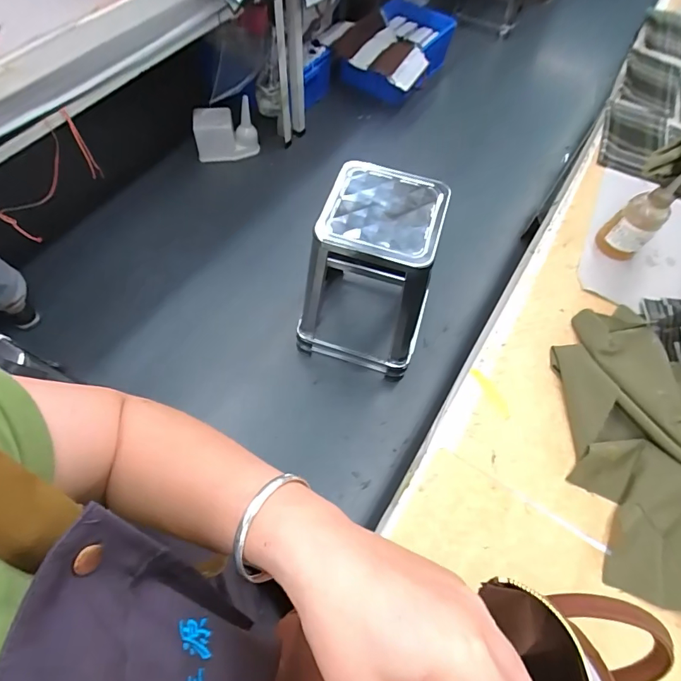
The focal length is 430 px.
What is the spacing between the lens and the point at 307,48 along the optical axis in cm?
174.3

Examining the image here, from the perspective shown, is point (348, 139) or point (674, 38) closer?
point (674, 38)

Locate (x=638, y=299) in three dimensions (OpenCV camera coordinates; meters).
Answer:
(0.455, -0.063, 0.659)

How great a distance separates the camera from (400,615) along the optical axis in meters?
0.183

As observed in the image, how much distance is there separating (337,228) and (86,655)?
95.5 cm

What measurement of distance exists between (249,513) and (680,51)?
1.288m

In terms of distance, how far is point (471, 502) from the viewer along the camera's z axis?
0.513 metres

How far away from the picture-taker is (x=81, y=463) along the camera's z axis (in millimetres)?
248

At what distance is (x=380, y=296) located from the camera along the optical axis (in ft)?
4.960

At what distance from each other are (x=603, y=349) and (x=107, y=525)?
2.040 feet

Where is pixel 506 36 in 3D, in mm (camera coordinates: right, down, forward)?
(861, -1579, 2246)

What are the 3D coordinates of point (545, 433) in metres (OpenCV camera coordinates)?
(0.263, 0.120, 0.556)

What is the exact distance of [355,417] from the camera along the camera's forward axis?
136.6cm

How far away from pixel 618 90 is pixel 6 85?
4.089ft

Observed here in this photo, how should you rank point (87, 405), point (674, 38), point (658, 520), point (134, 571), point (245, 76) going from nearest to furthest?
point (134, 571)
point (87, 405)
point (658, 520)
point (674, 38)
point (245, 76)

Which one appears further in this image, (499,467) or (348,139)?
(348,139)

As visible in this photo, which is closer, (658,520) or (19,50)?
(658,520)

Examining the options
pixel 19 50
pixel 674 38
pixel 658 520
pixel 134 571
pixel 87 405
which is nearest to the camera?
pixel 134 571

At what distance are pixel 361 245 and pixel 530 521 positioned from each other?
654 mm

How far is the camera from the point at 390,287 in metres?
1.466

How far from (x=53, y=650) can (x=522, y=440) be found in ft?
1.710

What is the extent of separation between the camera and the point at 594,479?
53.4 centimetres

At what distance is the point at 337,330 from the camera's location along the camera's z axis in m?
1.603
